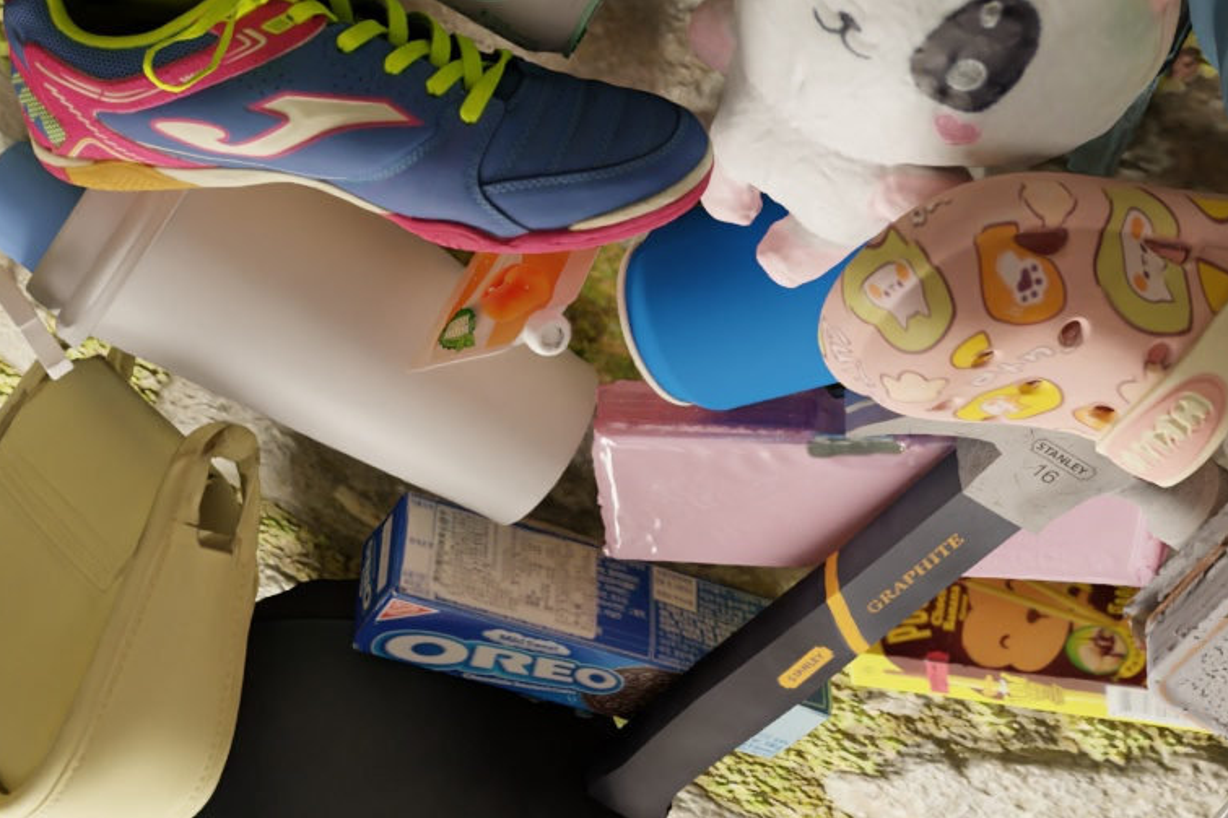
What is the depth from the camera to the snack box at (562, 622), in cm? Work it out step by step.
Edge pixels: (359, 565), (829, 689)
Physical size parallel to the image plane: about 22.7 cm
Size in the image = sqrt((829 - 359)^2 + (689 - 565)^2) = 486 px
Focal length: about 1490 px
Distance from the camera = focal length * physical size / size in the image = 1490 * 22.7 / 486 = 69.6 cm
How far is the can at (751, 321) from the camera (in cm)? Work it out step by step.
Edge pixels: (626, 254), (858, 251)
Physical size parallel to the image plane: about 8.6 cm
Size in the image = sqrt((858 - 626)^2 + (254 - 251)^2) = 232 px
Distance from the camera = focal length * physical size / size in the image = 1490 * 8.6 / 232 = 55.2 cm
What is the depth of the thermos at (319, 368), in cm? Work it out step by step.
Edge pixels: (70, 213), (590, 429)
Physical size parallel to the image plane: about 23.8 cm
Size in the image = sqrt((590 - 70)^2 + (429 - 213)^2) = 563 px
Distance from the camera = focal length * physical size / size in the image = 1490 * 23.8 / 563 = 63.0 cm
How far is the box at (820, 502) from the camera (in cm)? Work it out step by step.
Edge pixels: (594, 480), (1139, 513)
Physical size parallel to the image plane: about 22.5 cm
Size in the image = sqrt((1139 - 594)^2 + (513 - 480)^2) = 546 px
Distance from the camera = focal length * physical size / size in the image = 1490 * 22.5 / 546 = 61.4 cm
